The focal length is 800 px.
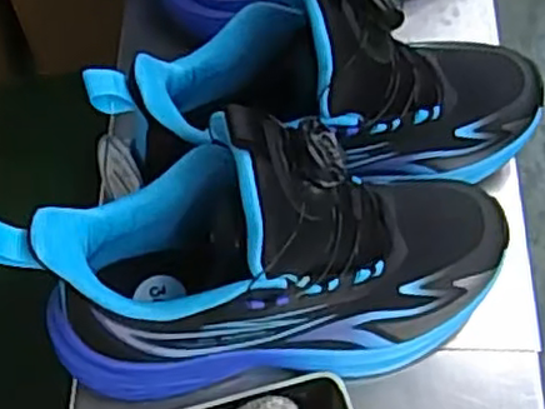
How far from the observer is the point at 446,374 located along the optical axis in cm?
40.7

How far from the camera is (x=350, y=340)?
37.9 centimetres

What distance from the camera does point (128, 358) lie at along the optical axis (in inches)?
14.45

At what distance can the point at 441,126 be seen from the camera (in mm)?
408

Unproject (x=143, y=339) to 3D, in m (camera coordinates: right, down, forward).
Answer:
(-0.057, 0.059, 0.346)

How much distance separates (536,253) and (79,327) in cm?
26.0

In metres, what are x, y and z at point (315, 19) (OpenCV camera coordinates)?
(0.017, -0.074, 0.329)

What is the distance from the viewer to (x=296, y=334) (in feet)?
1.207

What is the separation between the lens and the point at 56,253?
0.323 m

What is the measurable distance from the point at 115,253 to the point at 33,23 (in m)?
0.968

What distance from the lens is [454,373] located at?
407mm

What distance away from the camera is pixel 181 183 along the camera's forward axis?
35.8 cm

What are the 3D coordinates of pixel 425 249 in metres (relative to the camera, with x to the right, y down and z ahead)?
(0.072, 0.022, 0.380)

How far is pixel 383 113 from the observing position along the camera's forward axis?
379mm
